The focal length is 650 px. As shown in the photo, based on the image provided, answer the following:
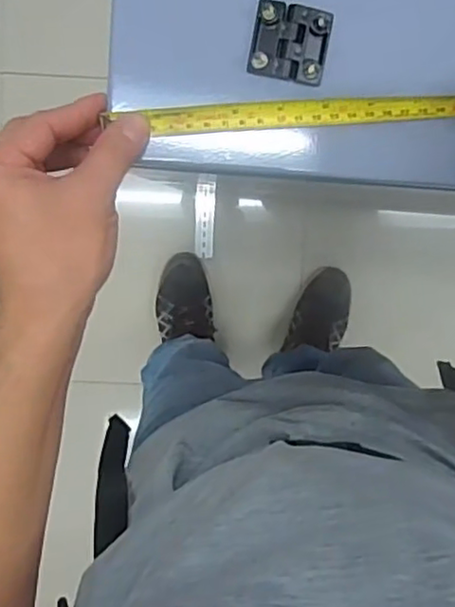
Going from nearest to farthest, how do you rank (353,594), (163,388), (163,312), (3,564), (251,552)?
(353,594) < (251,552) < (3,564) < (163,388) < (163,312)

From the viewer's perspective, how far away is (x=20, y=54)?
4.103 ft

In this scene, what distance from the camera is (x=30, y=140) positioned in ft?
1.076

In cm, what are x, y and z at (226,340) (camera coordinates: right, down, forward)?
(-0.3, 7.2, 131.6)

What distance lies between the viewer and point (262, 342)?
1317 mm

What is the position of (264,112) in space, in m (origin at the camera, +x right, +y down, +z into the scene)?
(0.021, -0.108, 0.358)

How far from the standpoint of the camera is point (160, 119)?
0.357 metres

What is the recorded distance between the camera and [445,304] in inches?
49.50

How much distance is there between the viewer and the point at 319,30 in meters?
0.346

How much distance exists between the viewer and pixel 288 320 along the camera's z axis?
1305mm

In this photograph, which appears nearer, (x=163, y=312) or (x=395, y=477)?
(x=395, y=477)

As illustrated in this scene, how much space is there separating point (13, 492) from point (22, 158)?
6.41 inches

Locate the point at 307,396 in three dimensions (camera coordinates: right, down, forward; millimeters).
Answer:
(65, 75, 528)

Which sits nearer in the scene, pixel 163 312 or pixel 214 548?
pixel 214 548

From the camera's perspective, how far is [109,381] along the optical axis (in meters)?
1.240

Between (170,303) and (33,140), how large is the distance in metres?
0.910

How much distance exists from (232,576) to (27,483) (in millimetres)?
111

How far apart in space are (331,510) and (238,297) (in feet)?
3.313

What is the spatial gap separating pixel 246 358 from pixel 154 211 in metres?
0.348

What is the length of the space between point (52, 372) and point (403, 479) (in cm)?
18.0

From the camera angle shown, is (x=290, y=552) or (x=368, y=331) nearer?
(x=290, y=552)

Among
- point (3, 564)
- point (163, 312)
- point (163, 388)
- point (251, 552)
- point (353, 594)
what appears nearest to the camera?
point (353, 594)

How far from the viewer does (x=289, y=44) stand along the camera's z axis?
0.348 meters
